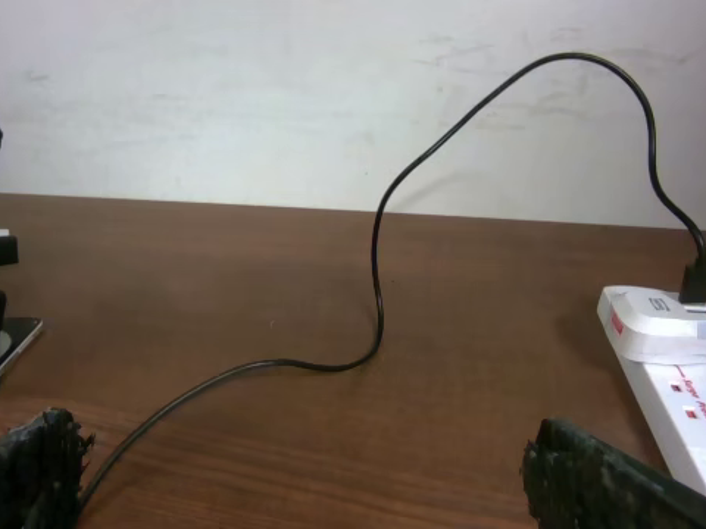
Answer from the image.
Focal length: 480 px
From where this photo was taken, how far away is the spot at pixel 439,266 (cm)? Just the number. 50.7
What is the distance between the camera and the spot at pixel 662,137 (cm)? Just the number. 55.1
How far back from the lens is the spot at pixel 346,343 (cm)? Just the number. 39.5
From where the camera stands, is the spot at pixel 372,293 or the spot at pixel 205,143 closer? spot at pixel 372,293
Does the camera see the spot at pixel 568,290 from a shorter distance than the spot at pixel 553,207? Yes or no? yes
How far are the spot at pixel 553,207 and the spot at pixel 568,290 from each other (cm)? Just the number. 16.8
